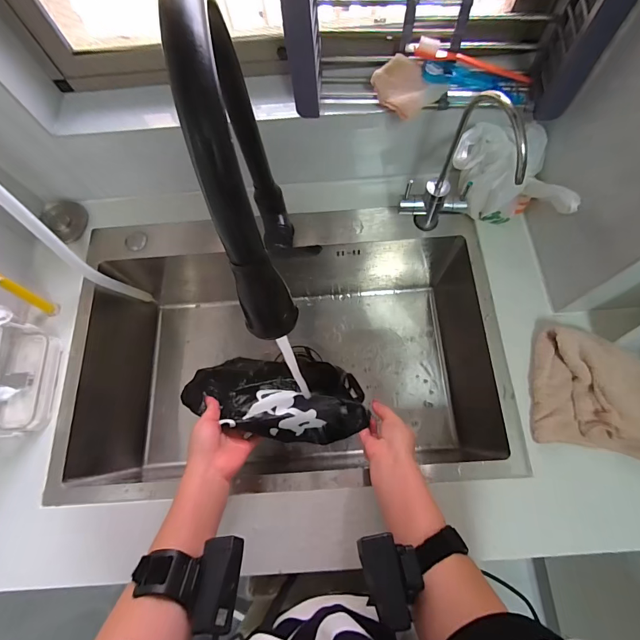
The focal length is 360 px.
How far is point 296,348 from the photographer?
73.3cm

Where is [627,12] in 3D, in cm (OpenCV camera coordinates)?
(30.0, -29.9, 33.6)

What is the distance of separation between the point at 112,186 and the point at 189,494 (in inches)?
21.60

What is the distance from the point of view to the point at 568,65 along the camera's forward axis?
0.394 m

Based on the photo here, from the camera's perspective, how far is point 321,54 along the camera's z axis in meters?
0.475

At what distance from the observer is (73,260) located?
0.526 meters

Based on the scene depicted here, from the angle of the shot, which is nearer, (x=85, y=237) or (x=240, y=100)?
(x=240, y=100)

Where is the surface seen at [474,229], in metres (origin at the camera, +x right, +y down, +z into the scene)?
(0.257, -0.150, 0.582)

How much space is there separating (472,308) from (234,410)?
0.393 meters

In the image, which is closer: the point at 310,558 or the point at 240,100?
the point at 240,100

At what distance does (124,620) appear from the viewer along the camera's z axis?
0.291 metres

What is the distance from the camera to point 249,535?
463 mm

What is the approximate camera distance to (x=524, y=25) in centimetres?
45.4

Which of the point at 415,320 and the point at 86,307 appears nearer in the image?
the point at 86,307

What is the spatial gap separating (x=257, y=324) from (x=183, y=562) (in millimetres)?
226

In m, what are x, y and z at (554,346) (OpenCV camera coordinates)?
(0.330, 0.037, 0.489)

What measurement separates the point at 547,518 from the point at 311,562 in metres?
0.307

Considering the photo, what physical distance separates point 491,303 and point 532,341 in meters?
0.080

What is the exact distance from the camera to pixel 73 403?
0.536 metres

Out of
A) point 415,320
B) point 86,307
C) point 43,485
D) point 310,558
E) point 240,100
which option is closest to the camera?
point 240,100

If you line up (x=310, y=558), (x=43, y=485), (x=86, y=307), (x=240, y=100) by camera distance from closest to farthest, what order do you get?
1. (x=240, y=100)
2. (x=310, y=558)
3. (x=43, y=485)
4. (x=86, y=307)

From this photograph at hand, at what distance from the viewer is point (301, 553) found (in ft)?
1.482

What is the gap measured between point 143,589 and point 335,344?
1.653ft
